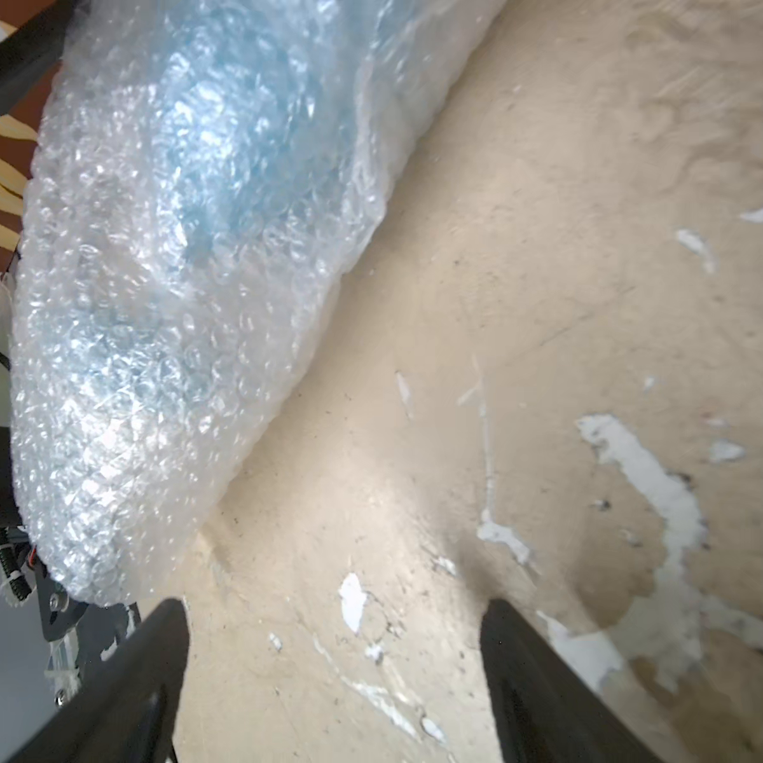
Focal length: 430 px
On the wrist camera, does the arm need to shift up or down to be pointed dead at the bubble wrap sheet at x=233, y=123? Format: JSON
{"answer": "up"}
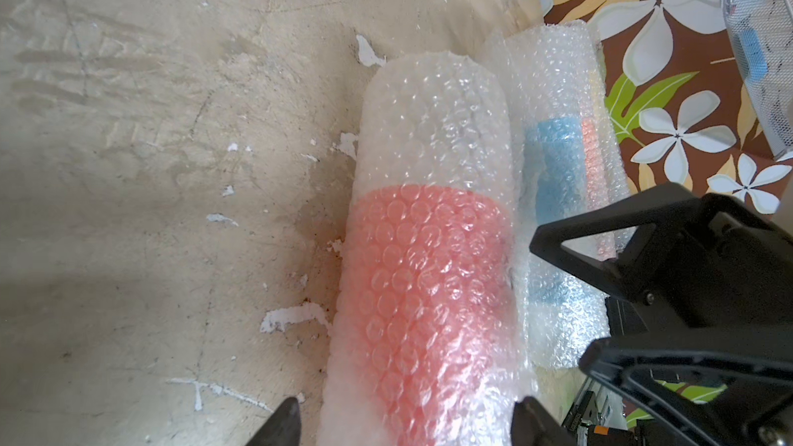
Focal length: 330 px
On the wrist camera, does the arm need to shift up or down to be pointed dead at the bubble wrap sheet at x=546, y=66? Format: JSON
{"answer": "up"}
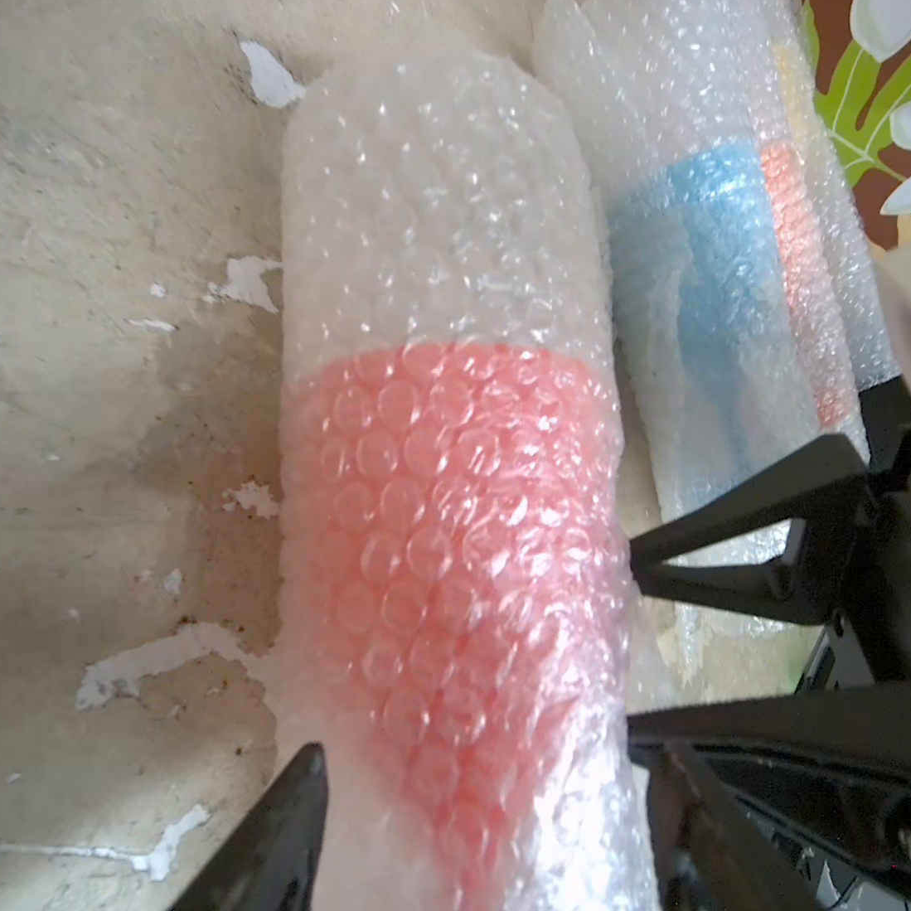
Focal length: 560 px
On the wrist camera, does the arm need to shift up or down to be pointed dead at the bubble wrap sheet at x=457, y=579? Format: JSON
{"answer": "up"}
